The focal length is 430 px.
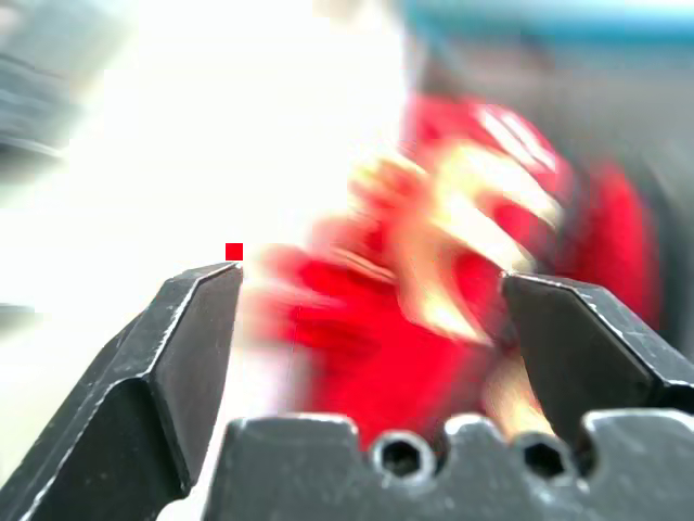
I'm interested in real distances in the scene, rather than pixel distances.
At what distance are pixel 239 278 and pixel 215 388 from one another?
0.095 ft

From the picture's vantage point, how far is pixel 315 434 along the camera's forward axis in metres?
0.052

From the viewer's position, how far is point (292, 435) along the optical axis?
0.052m

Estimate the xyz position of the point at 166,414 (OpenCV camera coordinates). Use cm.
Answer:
(-2.6, 2.2, 6.2)

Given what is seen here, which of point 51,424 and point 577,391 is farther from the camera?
point 577,391

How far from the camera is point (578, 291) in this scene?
76 millimetres

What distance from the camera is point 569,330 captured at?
3.02 inches

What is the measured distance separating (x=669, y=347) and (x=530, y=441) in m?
0.029

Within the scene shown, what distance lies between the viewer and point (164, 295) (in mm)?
73

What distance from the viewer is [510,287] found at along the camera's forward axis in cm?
10.2

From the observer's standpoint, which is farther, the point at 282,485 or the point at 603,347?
the point at 603,347

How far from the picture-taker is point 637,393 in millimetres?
62

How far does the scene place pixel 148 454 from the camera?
6.2 cm

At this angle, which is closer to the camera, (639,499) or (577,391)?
(639,499)

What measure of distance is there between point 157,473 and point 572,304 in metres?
0.074

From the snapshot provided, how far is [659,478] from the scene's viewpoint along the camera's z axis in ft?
0.151

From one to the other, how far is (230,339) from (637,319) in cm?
7.8

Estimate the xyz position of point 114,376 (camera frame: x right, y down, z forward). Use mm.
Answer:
(-31, 16, 58)

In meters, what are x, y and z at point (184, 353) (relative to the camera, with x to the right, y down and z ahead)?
(-0.025, 0.015, 0.068)

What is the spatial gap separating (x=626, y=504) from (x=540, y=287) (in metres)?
0.048

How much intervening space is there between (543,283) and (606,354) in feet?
0.070
